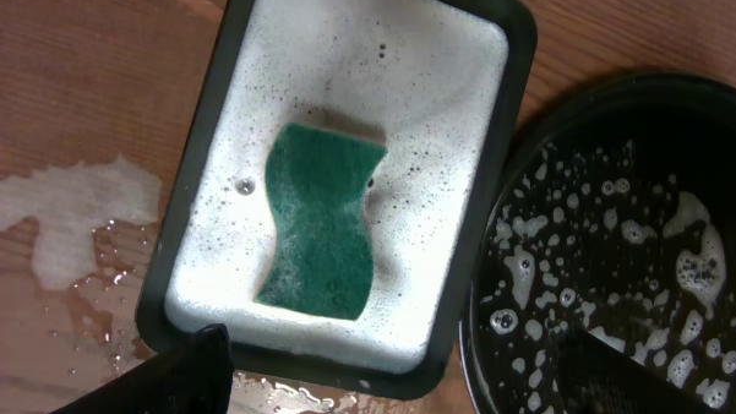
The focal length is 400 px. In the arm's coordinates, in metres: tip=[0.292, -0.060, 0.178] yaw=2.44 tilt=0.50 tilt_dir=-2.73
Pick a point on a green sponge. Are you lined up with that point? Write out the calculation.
Green sponge: pixel (322, 163)
Where the gripper would land: (332, 255)
Error right in the image ~ -0.006 m
Error up in the image ~ 0.059 m
Image right, in the arm's axes = (cos(yaw), sin(yaw)) = (cos(2.44), sin(2.44)) = (-0.764, 0.645)
Image up, in the arm's axes = (-sin(yaw), cos(yaw)) = (-0.645, -0.764)
Move = error right * image right + error up * image up = -0.006 * (-0.764, 0.645) + 0.059 * (-0.645, -0.764) = (-0.033, -0.049) m
Goal = tip + move = (0.292, -0.060) + (-0.033, -0.049) = (0.259, -0.109) m
Length of the move = sqrt((-0.033)**2 + (-0.049)**2) = 0.059 m
Lined up (within 0.02 m)? 0.059 >= 0.02, so no
